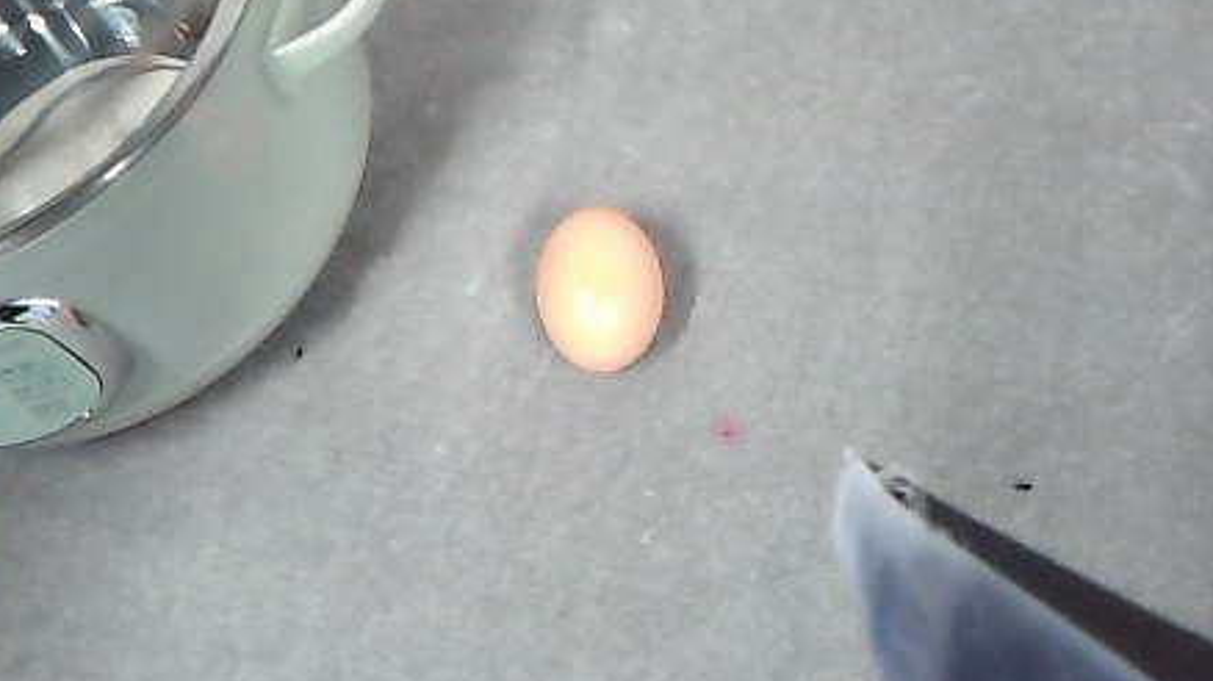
Hey, how wide's the egg in inches? Just the number.
Answer: 1.6
I want to know how far the egg is from the camera. In inches, please. Just the number.
Answer: 16.1
